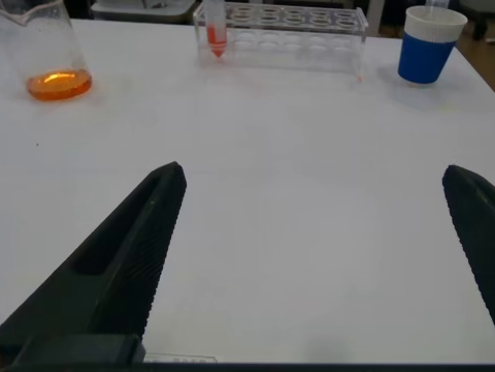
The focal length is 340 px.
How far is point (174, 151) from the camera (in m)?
0.356
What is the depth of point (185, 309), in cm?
23.3
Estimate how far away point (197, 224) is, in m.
0.287
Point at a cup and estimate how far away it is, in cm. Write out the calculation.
Position in the image: (434, 24)
Endpoints: (402, 41), (452, 48)
Size in pixels = √((452 − 402)² + (48 − 41)²) = 50 px
Physical size ≈ 6.6 cm
Distance from the camera = focal length × physical size ÷ size in pixels = 340 × 6.6 ÷ 50 = 44.9 cm
